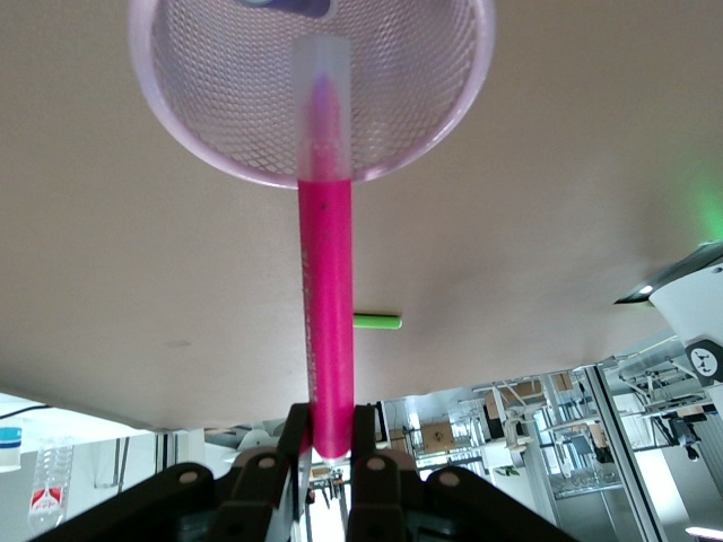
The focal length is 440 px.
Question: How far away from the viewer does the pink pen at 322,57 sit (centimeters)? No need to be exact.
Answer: Maybe 11 cm.

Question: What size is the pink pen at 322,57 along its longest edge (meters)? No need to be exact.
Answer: It measures roughly 0.13 m.

